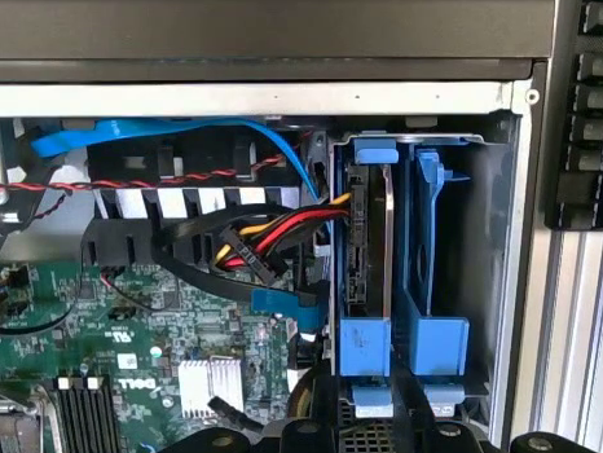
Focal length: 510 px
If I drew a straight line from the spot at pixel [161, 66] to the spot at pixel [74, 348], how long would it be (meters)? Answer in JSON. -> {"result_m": 0.266}
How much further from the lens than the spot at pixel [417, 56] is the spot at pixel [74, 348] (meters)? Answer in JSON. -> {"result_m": 0.197}
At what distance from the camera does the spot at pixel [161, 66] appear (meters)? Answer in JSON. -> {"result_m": 0.179}
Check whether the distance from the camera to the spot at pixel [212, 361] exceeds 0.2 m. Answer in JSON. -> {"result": true}
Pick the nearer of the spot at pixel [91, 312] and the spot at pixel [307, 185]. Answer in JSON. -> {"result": "spot at pixel [307, 185]"}
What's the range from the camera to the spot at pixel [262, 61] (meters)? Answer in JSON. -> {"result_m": 0.178}
